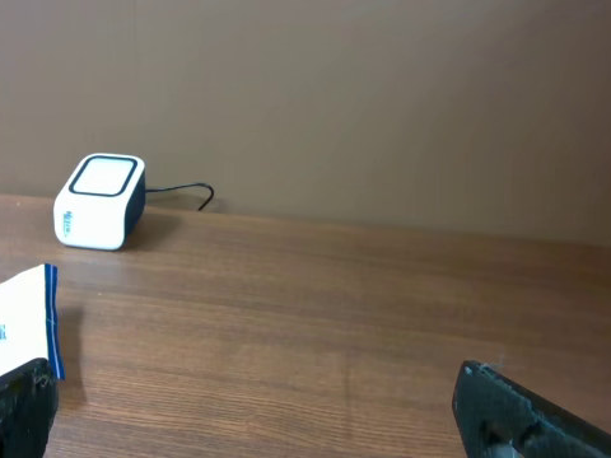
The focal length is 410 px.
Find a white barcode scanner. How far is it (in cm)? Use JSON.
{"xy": [99, 204], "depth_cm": 49.3}
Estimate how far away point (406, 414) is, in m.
0.31
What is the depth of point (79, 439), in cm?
27.8
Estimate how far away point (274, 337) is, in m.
0.38
